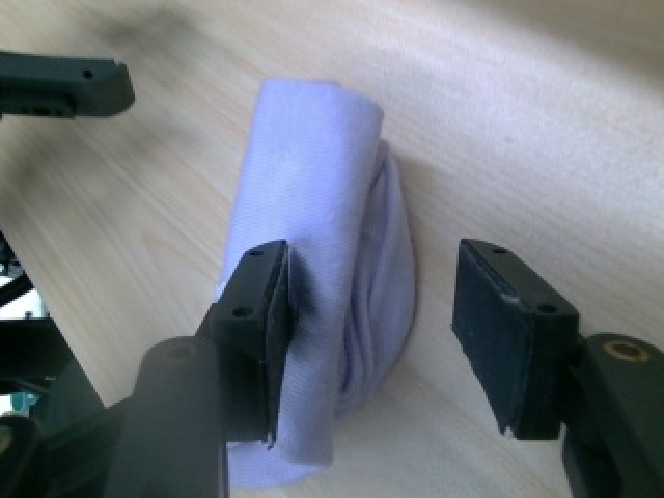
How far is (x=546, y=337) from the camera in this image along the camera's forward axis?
67 millimetres

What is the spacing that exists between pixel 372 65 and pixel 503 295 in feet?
0.28

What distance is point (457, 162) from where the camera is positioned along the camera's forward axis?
0.12 meters

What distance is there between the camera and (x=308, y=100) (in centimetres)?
9.0

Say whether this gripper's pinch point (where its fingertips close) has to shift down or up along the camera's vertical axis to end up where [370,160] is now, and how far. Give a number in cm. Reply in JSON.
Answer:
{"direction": "up", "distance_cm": 2.4}

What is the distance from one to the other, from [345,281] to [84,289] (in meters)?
0.17

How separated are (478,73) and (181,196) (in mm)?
117

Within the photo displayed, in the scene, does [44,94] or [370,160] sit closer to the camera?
[370,160]

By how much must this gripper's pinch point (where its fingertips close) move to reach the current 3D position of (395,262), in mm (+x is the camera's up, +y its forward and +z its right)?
(3, 5, 7)

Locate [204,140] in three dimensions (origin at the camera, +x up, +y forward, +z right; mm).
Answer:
(41, 171, -48)

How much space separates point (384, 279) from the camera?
0.383 feet

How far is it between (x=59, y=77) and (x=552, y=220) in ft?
0.49

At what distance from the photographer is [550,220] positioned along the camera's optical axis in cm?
10.5

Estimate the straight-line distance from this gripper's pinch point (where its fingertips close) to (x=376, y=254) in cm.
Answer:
0.6

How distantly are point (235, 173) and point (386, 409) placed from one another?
95mm

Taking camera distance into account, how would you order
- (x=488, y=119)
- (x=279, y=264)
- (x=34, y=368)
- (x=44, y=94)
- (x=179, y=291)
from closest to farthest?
(x=279, y=264)
(x=488, y=119)
(x=44, y=94)
(x=179, y=291)
(x=34, y=368)

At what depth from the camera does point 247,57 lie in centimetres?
16.2

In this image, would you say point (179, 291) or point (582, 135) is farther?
point (179, 291)

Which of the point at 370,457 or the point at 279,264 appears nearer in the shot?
the point at 279,264

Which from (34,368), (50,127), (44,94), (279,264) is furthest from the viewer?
(34,368)

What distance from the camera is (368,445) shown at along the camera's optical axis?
126mm

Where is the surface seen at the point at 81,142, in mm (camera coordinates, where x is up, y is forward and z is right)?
(52, 220, -122)

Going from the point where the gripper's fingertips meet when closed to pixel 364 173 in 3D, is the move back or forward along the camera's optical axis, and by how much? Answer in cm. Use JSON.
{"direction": "back", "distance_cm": 2.4}

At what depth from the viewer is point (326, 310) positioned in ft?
0.30

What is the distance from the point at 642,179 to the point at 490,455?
0.235 feet

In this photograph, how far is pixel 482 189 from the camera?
11.4 centimetres

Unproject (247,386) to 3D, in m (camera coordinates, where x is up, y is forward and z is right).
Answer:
(-0.022, 0.071, -0.013)
